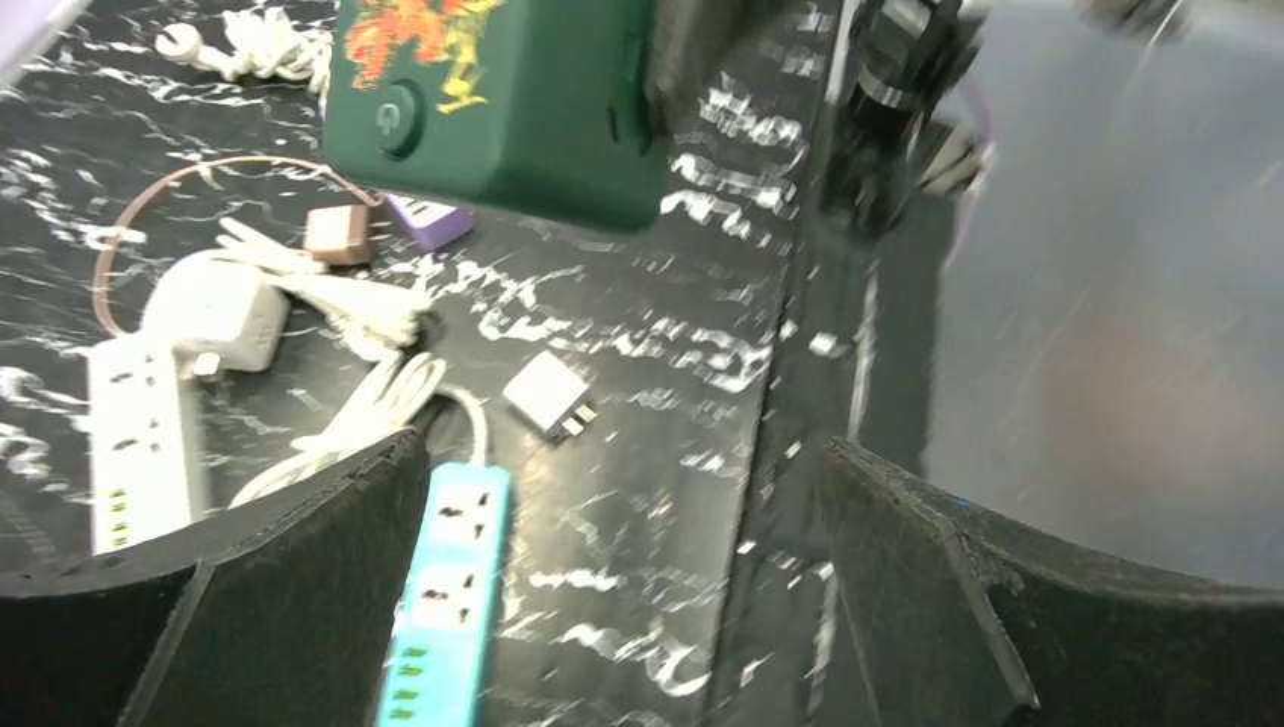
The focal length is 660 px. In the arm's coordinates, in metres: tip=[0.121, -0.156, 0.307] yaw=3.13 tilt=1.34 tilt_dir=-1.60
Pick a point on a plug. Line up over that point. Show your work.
Plug: pixel (545, 393)
Spot straight below the gripper: (587, 604)
Offset right in the image ≈ -0.033 m
Offset up in the image ≈ 0.133 m
Image right, in the arm's axes = (cos(yaw), sin(yaw)) = (cos(3.13), sin(3.13)) = (-1.000, 0.012)
Image up, in the arm's axes = (-sin(yaw), cos(yaw)) = (-0.012, -1.000)
Move = offset right * image right + offset up * image up = -0.033 * (-1.000, 0.012) + 0.133 * (-0.012, -1.000) = (0.031, -0.133) m
Goal = tip + move = (0.121, -0.156) + (0.031, -0.133) = (0.152, -0.289) m
Distance to move = sqrt(0.031^2 + (-0.133)^2) = 0.137 m
Lined up to begin with (within 0.02 m)? 0.137 >= 0.02, so no
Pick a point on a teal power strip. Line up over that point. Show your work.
Teal power strip: pixel (435, 682)
Spot straight below the gripper: (587, 604)
Offset right in the image ≈ -0.083 m
Offset up in the image ≈ -0.046 m
Image right, in the arm's axes = (cos(yaw), sin(yaw)) = (cos(3.13), sin(3.13)) = (-1.000, 0.012)
Image up, in the arm's axes = (-sin(yaw), cos(yaw)) = (-0.012, -1.000)
Move = offset right * image right + offset up * image up = -0.083 * (-1.000, 0.012) + (-0.046) * (-0.012, -1.000) = (0.084, 0.045) m
Goal = tip + move = (0.121, -0.156) + (0.084, 0.045) = (0.205, -0.111) m
Distance to move = sqrt(0.084^2 + 0.045^2) = 0.095 m
Lined up to begin with (within 0.02 m)? 0.095 >= 0.02, so no
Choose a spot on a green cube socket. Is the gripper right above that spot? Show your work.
Green cube socket: pixel (488, 106)
Spot straight below the gripper: (587, 604)
Offset right in the image ≈ -0.026 m
Offset up in the image ≈ 0.039 m
Image right, in the arm's axes = (cos(yaw), sin(yaw)) = (cos(3.13), sin(3.13)) = (-1.000, 0.012)
Image up, in the arm's axes = (-sin(yaw), cos(yaw)) = (-0.012, -1.000)
Move = offset right * image right + offset up * image up = -0.026 * (-1.000, 0.012) + 0.039 * (-0.012, -1.000) = (0.026, -0.039) m
Goal = tip + move = (0.121, -0.156) + (0.026, -0.039) = (0.147, -0.195) m
Distance to move = sqrt(0.026^2 + (-0.039)^2) = 0.047 m
Lined up (within 0.02 m)? 0.047 >= 0.02, so no
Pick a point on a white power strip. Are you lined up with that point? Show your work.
White power strip: pixel (144, 408)
Spot straight below the gripper: (587, 604)
Offset right in the image ≈ -0.293 m
Offset up in the image ≈ 0.113 m
Image right, in the arm's axes = (cos(yaw), sin(yaw)) = (cos(3.13), sin(3.13)) = (-1.000, 0.012)
Image up, in the arm's axes = (-sin(yaw), cos(yaw)) = (-0.012, -1.000)
Move = offset right * image right + offset up * image up = -0.293 * (-1.000, 0.012) + 0.113 * (-0.012, -1.000) = (0.292, -0.117) m
Goal = tip + move = (0.121, -0.156) + (0.292, -0.117) = (0.413, -0.273) m
Distance to move = sqrt(0.292^2 + (-0.117)^2) = 0.315 m
Lined up (within 0.02 m)? 0.315 >= 0.02, so no
